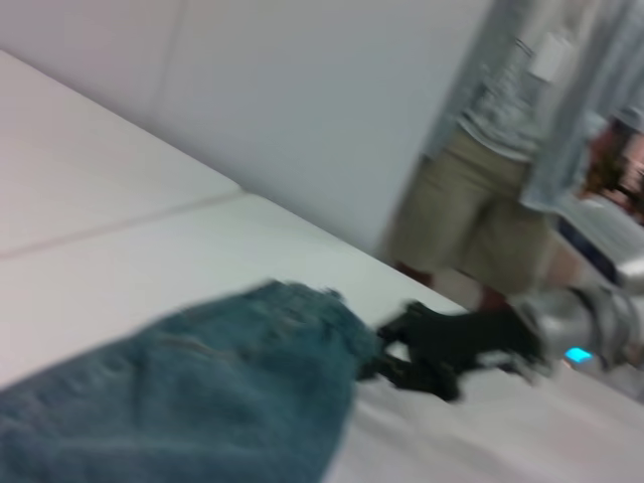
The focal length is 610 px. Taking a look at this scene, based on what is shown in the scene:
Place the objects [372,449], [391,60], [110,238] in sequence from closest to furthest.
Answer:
[372,449]
[110,238]
[391,60]

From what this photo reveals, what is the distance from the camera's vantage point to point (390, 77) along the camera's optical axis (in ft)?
2.617

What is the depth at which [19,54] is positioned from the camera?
974mm

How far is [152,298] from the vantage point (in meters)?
0.517

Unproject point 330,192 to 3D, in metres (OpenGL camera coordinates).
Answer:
(0.021, 0.072, -0.856)

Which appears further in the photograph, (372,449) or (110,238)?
(110,238)

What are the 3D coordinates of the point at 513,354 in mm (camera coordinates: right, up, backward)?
(148, -83, -460)

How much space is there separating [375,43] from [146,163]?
1.096 feet

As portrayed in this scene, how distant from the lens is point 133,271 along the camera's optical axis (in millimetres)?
543

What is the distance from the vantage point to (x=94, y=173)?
70.1cm

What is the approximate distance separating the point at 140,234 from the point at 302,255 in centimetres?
19.8

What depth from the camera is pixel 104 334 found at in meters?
0.449

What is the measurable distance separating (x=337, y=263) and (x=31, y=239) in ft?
1.150

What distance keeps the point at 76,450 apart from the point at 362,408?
23.9 cm

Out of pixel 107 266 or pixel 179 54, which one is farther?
pixel 179 54

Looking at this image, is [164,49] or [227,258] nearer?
[227,258]

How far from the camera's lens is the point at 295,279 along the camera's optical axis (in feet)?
2.165

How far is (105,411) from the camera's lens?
34.8cm

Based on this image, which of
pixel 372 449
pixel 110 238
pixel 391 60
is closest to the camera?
pixel 372 449

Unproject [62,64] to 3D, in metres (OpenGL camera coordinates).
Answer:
(-0.389, 0.277, -0.954)

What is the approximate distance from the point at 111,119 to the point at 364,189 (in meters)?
0.387

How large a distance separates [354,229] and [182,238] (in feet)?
0.953

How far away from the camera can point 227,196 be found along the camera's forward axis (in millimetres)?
803
